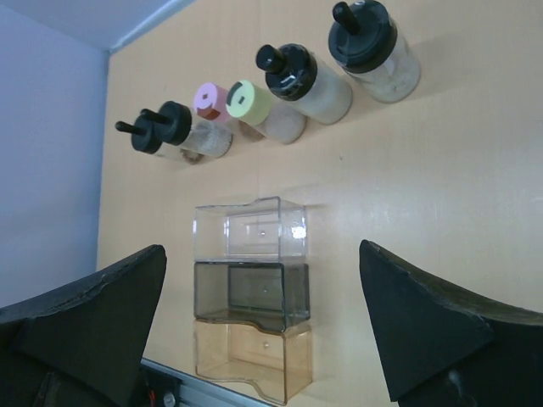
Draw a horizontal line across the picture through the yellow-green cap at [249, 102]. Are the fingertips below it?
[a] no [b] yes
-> [b] yes
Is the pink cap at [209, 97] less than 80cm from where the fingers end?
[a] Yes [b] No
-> [a] Yes
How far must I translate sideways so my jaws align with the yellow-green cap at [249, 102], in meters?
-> left 0.020m
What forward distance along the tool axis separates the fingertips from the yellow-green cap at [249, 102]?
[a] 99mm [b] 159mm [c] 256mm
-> [c] 256mm
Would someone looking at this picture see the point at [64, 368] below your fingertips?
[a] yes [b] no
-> [a] yes
